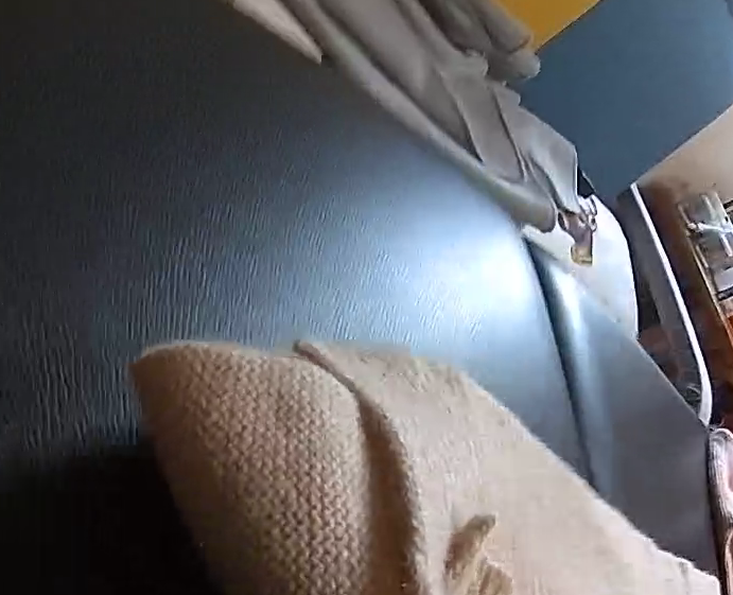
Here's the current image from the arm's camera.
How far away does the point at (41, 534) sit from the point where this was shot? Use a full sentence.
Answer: The depth of the point at (41, 534) is 12.3 cm.
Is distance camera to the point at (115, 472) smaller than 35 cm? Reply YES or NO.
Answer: YES.
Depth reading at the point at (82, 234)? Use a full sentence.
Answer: The point at (82, 234) sits 17.4 cm from the camera.
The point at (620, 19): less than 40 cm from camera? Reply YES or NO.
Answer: NO.
